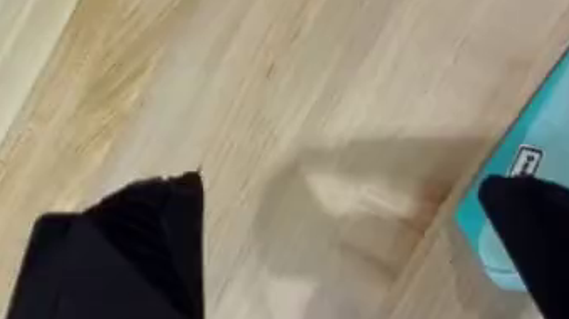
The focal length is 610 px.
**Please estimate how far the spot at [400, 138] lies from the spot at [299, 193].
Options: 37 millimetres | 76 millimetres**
76 millimetres

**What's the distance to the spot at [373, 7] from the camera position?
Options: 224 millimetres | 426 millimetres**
426 millimetres

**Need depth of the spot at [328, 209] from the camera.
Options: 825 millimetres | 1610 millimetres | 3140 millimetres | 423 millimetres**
423 millimetres

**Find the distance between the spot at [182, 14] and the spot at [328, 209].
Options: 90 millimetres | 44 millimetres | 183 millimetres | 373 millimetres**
183 millimetres

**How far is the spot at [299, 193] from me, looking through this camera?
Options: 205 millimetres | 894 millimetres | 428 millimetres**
428 millimetres

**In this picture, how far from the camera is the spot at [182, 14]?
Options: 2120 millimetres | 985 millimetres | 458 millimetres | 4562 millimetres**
458 millimetres

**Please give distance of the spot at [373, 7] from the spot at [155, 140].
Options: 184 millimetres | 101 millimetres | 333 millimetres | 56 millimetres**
184 millimetres

